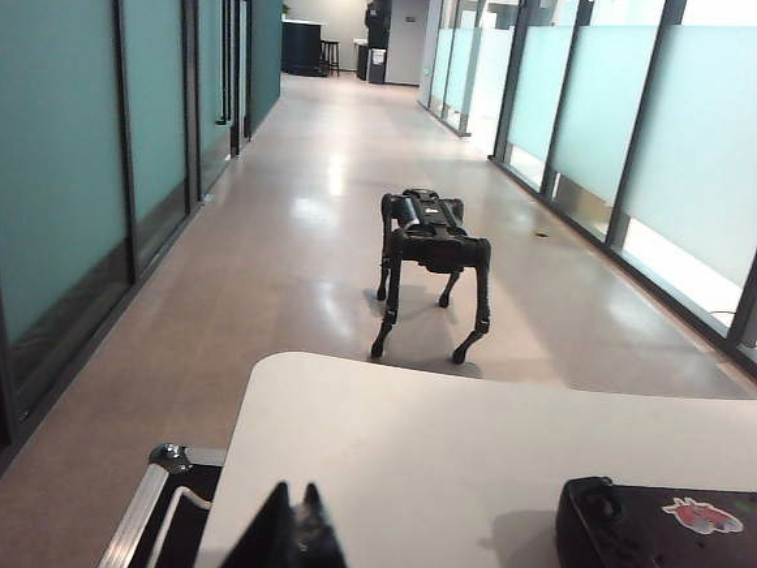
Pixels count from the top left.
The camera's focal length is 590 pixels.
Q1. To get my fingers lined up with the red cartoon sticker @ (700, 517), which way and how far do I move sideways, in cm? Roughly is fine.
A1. 25 cm to the right

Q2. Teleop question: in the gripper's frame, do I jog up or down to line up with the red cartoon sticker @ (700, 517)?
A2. down

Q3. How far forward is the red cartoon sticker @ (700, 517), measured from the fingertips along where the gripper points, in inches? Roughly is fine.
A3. 8 in

